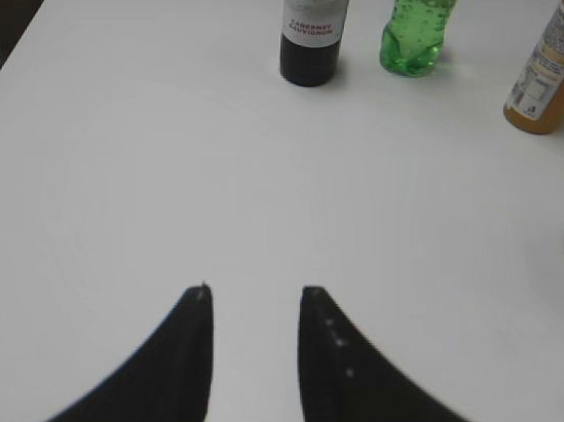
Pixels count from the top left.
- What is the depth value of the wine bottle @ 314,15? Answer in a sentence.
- From where the picture was taken, the wine bottle @ 314,15 is about 46.8 cm away.
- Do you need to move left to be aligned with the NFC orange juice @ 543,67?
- no
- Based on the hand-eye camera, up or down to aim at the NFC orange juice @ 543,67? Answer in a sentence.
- For pointing at the NFC orange juice @ 543,67, the required shift in the wrist image is up.
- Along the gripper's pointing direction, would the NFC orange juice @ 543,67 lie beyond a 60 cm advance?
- no
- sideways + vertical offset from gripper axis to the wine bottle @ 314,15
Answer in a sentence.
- The in-plane displacement from the gripper axis to the wine bottle @ 314,15 amounts to 5.8 cm to the right and 6.1 cm up.
